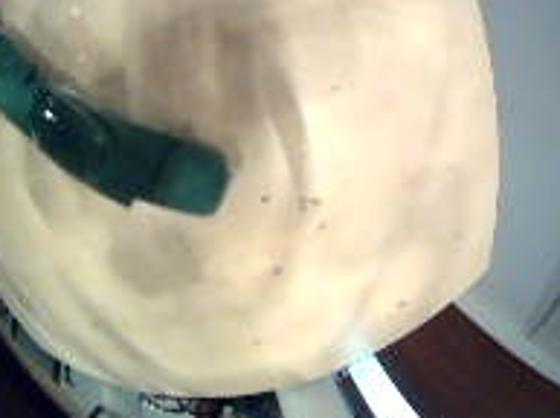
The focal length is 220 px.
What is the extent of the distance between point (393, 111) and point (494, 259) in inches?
26.27

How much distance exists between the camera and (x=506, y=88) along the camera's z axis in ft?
0.589

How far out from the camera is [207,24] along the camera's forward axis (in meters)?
0.088

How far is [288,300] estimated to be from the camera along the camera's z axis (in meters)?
0.190

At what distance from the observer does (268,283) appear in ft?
0.581

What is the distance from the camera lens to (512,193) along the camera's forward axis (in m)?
0.313

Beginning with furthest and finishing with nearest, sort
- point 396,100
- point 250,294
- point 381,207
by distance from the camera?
1. point 250,294
2. point 381,207
3. point 396,100

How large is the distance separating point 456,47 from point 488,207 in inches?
7.86

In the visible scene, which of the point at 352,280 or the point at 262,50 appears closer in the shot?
the point at 262,50

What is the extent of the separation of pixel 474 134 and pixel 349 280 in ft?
0.577

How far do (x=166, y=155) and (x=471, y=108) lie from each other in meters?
0.231

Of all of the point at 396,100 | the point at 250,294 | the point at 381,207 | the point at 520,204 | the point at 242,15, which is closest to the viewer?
the point at 242,15

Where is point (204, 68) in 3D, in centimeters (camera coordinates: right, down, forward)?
(-4.5, -7.0, 10.0)

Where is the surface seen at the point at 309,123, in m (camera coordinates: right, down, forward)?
(0.016, -0.049, 0.121)

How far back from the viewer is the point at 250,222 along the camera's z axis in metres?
0.148

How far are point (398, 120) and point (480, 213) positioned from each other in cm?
18.0

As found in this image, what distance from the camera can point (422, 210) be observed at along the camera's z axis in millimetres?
169

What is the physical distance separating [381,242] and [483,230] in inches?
6.73

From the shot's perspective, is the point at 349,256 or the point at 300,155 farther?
the point at 349,256

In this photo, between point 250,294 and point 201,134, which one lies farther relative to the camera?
point 250,294

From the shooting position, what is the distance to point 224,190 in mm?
114

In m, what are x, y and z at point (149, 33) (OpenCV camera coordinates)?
(-0.079, -0.084, 0.087)

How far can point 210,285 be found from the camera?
17.2 centimetres
